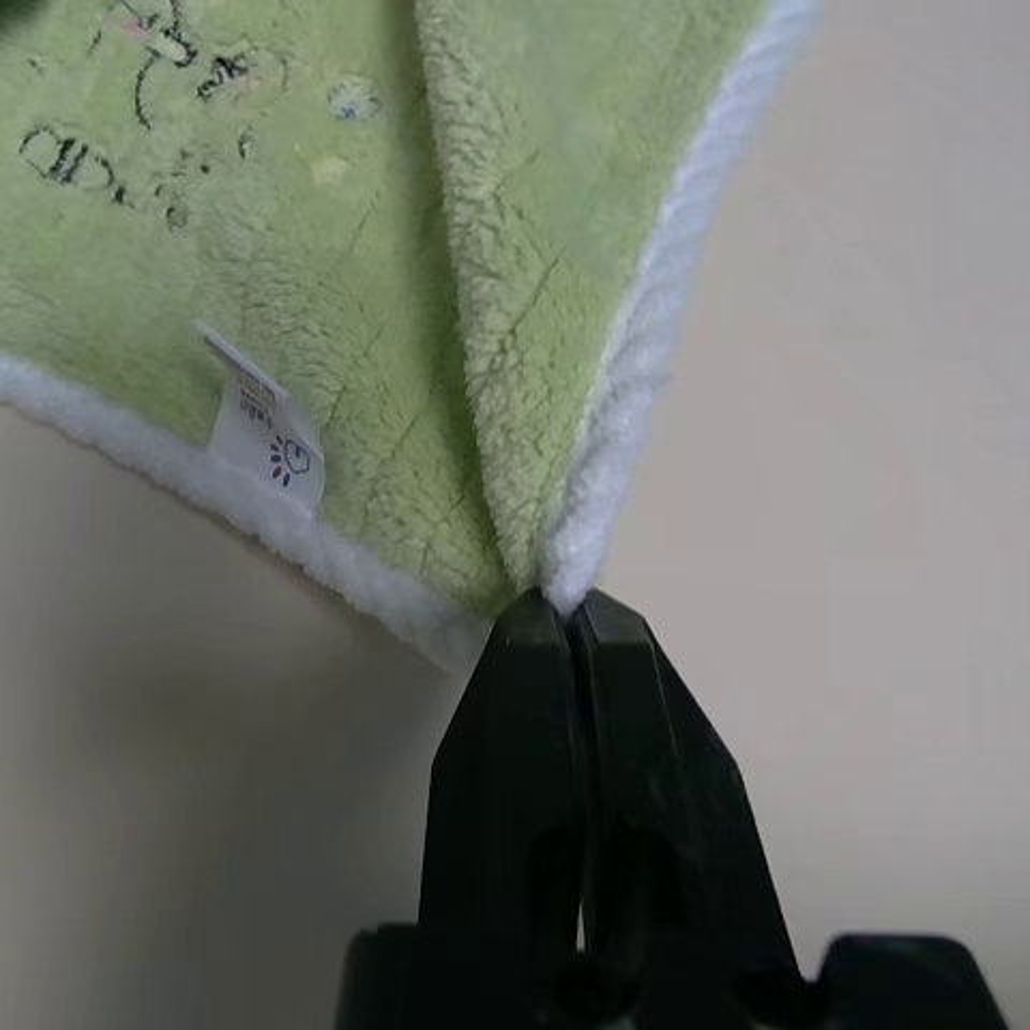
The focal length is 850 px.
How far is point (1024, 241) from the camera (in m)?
0.207
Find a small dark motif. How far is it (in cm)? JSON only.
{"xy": [140, 129], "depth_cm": 17.0}
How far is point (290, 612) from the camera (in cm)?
17.1
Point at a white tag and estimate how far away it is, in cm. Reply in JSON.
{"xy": [256, 440], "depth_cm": 15.2}
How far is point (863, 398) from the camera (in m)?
0.196
